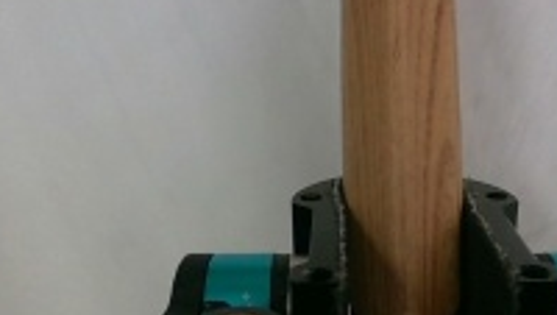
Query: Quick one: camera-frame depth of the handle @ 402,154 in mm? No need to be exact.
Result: Close to 86 millimeters.
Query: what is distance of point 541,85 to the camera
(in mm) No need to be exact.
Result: Estimated at 124 millimeters.
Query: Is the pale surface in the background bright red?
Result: No, the background surface is a plain light grey.
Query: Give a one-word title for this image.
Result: Grip
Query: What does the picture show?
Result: A wooden rod with visible grain is held upright between black gripper jaws with teal parts, against a plain light grey surface.
